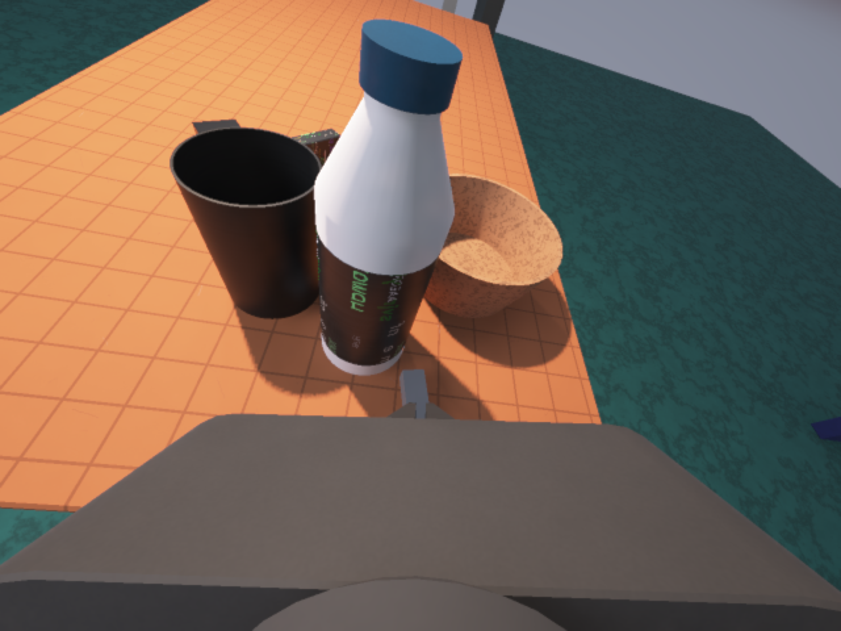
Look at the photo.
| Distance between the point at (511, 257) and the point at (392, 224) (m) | 0.21 |
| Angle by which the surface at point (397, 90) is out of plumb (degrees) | 0 |
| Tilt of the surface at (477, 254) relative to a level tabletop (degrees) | 0 |
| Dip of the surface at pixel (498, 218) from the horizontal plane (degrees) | 77 |
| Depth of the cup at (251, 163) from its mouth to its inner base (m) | 0.09 |
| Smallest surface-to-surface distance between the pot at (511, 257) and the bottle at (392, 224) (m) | 0.02 |
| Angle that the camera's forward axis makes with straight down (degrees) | 37 |
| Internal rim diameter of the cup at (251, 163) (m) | 0.07 |
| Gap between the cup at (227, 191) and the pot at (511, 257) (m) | 0.06 |
